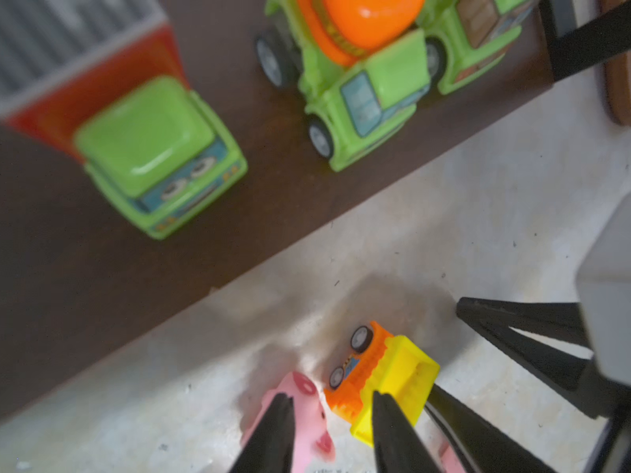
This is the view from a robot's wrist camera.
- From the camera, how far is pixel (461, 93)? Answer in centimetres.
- It's 9.7 centimetres away.
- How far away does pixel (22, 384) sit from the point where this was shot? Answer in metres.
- 0.063 metres from the camera.
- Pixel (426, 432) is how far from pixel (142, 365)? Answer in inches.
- ~6.2 inches
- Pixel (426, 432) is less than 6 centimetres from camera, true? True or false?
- False.
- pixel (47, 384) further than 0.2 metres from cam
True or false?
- False.
